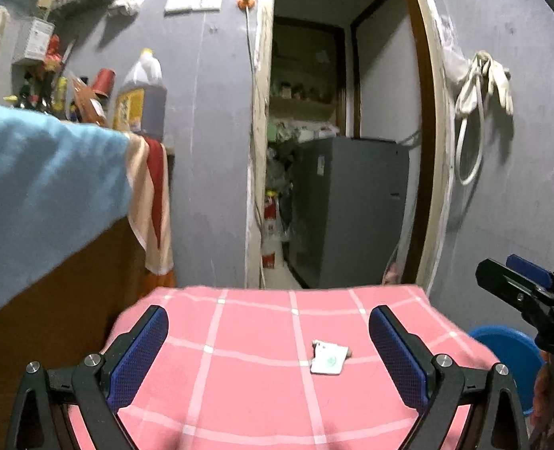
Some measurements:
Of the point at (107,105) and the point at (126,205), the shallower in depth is the point at (126,205).
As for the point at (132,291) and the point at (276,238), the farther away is the point at (276,238).
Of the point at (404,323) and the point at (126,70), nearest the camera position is the point at (404,323).
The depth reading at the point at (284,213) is one hundred sixty-seven centimetres.
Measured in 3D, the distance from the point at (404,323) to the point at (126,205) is forty-four centimetres.
